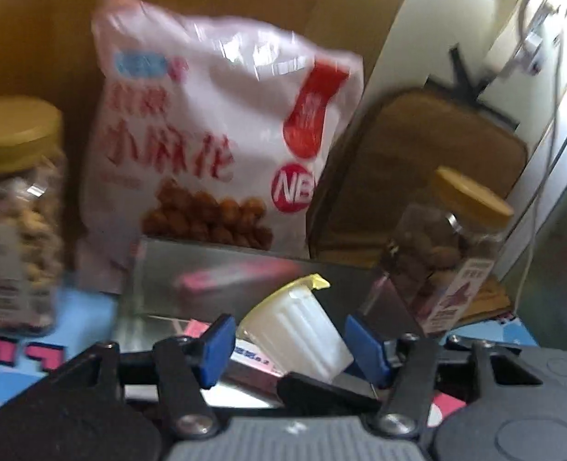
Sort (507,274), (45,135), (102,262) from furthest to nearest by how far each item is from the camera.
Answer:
(507,274) → (102,262) → (45,135)

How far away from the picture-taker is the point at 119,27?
0.188m

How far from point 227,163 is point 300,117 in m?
0.081

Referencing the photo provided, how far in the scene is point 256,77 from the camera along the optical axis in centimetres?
23.8

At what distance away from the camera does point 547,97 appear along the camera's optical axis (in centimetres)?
42.4

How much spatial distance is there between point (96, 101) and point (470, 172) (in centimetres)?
45.6

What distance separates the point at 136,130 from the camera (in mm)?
213

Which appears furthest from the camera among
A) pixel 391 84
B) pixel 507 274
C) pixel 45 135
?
pixel 507 274

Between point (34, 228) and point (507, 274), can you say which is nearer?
point (34, 228)

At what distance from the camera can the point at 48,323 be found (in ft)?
0.683

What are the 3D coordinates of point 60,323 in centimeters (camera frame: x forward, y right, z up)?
(22.3, -17.8, -7.2)

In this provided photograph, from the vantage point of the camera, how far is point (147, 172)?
0.227 metres

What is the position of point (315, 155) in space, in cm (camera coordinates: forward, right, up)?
(29.0, 2.7, 6.5)

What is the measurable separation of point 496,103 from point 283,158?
1.129 feet

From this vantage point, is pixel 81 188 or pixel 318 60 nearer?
pixel 81 188

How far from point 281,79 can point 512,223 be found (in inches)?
20.55

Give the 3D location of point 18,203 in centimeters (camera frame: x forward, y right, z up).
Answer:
(15.7, -15.7, 1.7)

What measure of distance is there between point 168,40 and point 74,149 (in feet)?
0.380

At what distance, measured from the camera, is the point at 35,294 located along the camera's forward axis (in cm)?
18.8

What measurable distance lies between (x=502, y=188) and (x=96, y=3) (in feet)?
1.996

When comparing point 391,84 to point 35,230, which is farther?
point 391,84

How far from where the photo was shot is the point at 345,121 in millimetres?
310

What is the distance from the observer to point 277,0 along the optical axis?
239 mm
